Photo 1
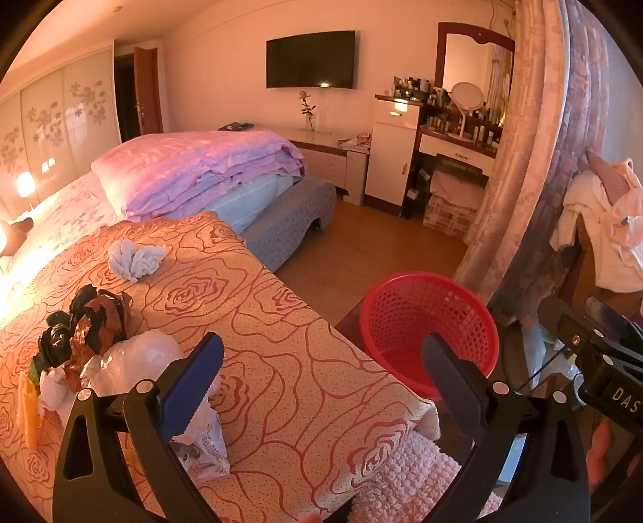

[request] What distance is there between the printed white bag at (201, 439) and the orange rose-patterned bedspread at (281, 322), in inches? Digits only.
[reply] 5.5
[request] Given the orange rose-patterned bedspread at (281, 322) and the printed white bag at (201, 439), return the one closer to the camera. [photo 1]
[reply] printed white bag
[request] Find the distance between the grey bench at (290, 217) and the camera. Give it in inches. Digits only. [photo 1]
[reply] 42.0
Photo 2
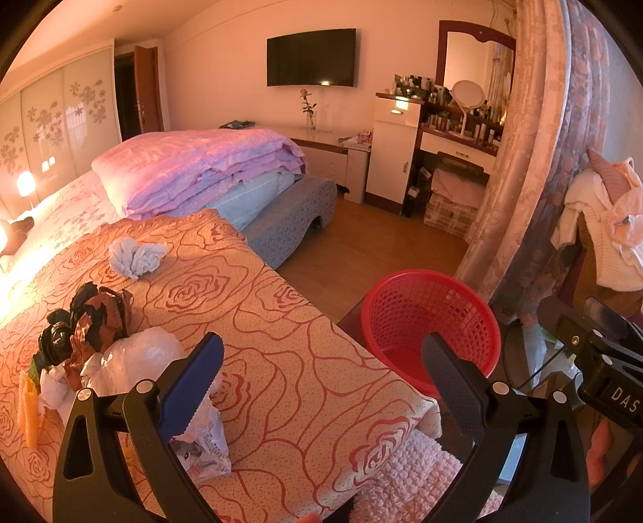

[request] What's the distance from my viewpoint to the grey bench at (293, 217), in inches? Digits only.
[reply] 43.1
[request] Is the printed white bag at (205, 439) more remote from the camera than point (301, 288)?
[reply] no
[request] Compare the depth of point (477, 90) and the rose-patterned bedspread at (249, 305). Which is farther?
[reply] point (477, 90)
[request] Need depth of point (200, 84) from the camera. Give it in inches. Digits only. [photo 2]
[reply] 91.3
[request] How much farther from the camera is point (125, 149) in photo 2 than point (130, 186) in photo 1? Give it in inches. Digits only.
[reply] 20.0
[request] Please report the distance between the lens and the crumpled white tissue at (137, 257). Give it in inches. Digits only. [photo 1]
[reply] 9.9
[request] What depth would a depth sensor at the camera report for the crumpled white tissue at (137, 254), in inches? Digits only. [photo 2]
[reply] 9.9
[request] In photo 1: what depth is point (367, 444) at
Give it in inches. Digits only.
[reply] 5.9
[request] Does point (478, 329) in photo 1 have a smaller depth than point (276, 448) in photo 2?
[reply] no
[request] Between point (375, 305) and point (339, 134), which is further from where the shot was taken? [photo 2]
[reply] point (339, 134)
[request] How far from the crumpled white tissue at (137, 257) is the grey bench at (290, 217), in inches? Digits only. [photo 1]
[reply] 33.3
